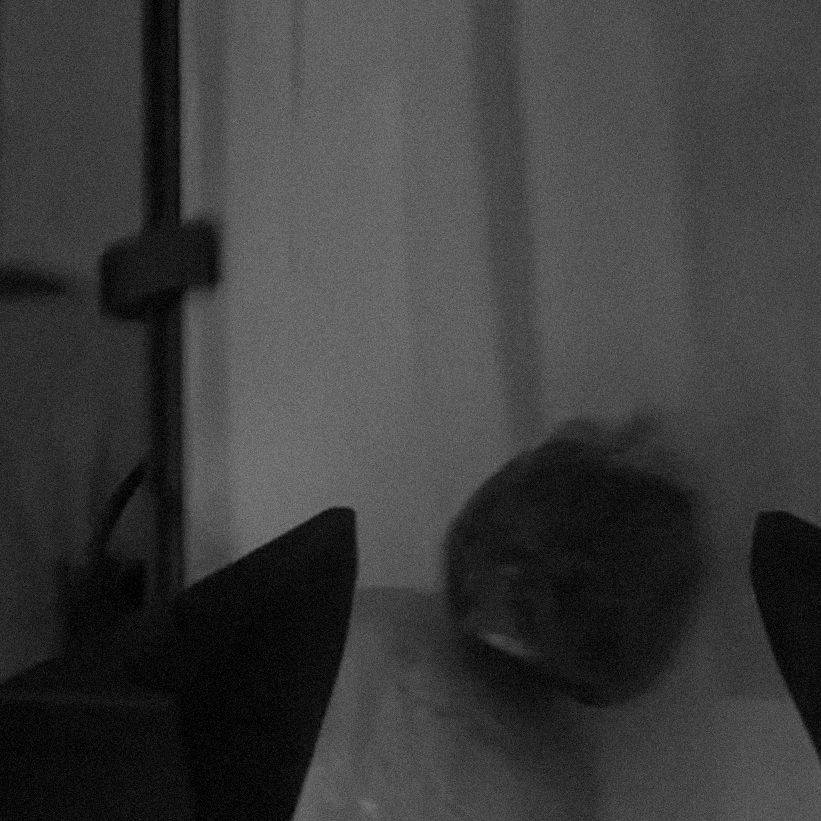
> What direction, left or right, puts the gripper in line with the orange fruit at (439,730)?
left
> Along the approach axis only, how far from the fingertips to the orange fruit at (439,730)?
1.2 in
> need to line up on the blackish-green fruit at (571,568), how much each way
0.2 in to the right, 1.0 in down
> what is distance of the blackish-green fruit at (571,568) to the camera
5.8 in
